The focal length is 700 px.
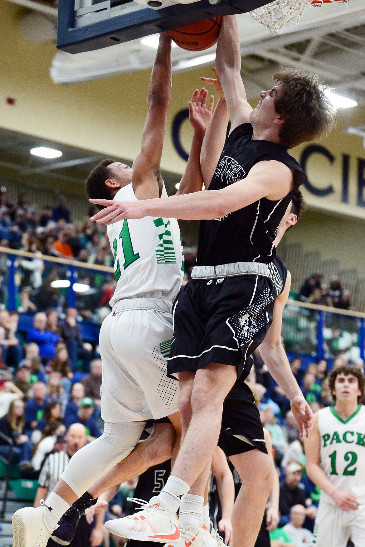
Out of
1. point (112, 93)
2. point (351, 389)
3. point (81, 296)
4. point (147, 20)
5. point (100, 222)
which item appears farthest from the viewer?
point (112, 93)

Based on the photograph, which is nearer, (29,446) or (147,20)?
(147,20)

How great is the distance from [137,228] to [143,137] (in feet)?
1.83

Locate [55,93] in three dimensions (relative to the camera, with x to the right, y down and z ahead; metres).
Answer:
(-2.63, -3.73, 14.57)

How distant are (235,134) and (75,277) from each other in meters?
8.59

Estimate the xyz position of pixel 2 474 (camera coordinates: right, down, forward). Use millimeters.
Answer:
(-2305, 2577, 9031)

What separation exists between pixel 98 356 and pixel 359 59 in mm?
8476

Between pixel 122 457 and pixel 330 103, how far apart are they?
7.84 ft

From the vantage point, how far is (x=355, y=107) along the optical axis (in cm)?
1862

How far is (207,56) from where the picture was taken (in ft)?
36.5

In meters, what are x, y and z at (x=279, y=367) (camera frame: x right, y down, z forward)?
(0.61, 0.59, 4.44)

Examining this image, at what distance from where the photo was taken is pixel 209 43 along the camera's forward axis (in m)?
4.16

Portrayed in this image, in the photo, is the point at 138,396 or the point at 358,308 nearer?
the point at 138,396

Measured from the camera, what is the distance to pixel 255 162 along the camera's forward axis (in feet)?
12.0

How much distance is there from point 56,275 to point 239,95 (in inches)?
328

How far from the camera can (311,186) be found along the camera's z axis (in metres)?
18.2

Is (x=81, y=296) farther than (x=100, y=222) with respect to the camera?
Yes

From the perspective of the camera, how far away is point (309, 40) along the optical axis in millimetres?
15211

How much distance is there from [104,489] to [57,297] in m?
7.89

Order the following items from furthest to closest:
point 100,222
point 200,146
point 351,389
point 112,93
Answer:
1. point 112,93
2. point 351,389
3. point 200,146
4. point 100,222

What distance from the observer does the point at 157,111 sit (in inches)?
167

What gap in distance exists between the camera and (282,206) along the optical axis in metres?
3.77

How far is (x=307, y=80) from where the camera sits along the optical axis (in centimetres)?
376
